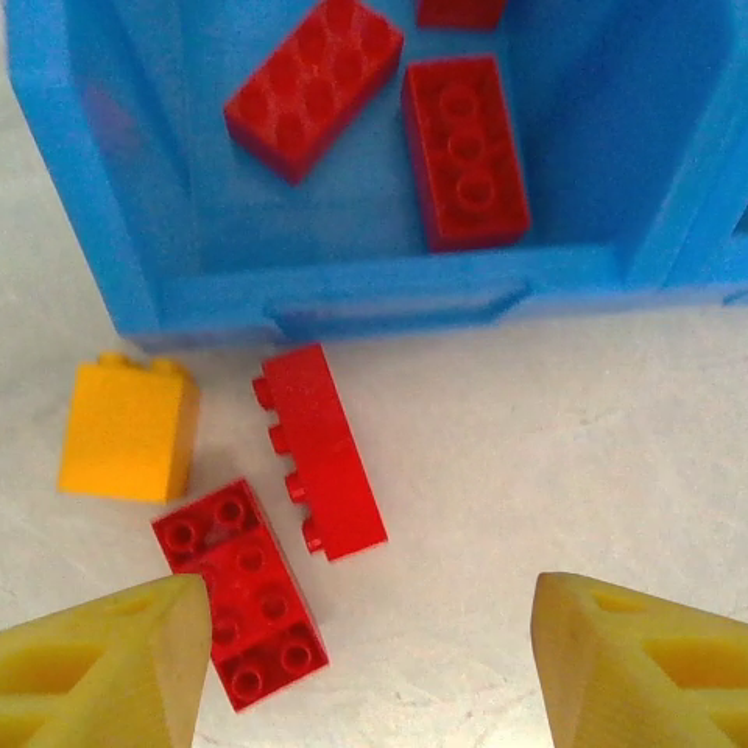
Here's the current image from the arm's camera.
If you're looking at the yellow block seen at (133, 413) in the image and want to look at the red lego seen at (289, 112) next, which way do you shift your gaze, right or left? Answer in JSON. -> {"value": "right"}
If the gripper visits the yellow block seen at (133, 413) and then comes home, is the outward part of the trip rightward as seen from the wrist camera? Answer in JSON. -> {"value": "no"}
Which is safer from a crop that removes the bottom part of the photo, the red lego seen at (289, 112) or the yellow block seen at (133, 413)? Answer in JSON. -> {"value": "the red lego"}
